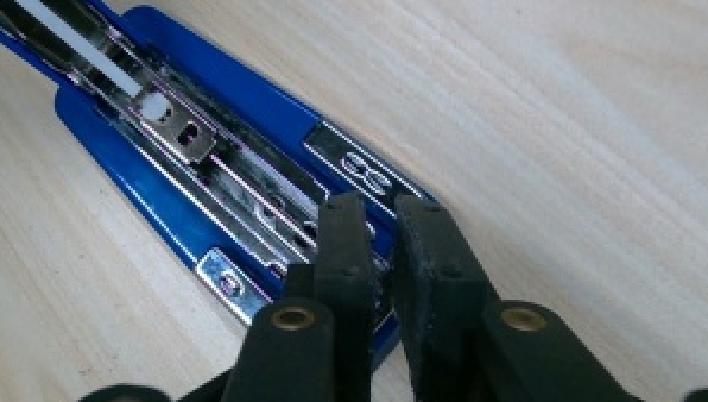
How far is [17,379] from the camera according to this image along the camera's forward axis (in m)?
0.152

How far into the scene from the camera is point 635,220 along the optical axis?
13.0 cm

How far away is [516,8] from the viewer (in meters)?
0.152

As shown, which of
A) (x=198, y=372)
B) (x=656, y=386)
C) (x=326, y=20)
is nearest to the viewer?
(x=656, y=386)

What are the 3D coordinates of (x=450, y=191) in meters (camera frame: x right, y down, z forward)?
(0.026, -0.003, 0.141)

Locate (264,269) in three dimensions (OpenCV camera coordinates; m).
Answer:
(-0.021, 0.017, 0.123)

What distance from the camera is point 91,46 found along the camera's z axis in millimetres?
141

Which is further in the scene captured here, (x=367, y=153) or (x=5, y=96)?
(x=5, y=96)

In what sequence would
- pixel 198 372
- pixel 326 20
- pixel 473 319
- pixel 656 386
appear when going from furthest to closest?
pixel 326 20 → pixel 198 372 → pixel 656 386 → pixel 473 319

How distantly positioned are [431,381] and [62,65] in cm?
13.0

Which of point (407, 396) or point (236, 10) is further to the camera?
point (236, 10)

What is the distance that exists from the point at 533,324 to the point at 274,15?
13.5 centimetres

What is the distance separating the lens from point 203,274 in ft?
0.447

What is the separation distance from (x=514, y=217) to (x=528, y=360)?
0.079 meters

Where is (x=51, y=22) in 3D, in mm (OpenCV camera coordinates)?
(-81, -48, 134)

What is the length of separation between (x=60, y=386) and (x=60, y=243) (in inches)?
1.73

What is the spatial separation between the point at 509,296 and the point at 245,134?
0.082 metres

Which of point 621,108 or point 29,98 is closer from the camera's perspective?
point 621,108

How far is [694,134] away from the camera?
133 mm

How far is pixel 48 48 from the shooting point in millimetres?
137

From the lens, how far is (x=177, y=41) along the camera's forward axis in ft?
0.531

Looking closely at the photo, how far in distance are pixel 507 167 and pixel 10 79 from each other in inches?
6.97

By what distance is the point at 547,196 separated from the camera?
136 millimetres
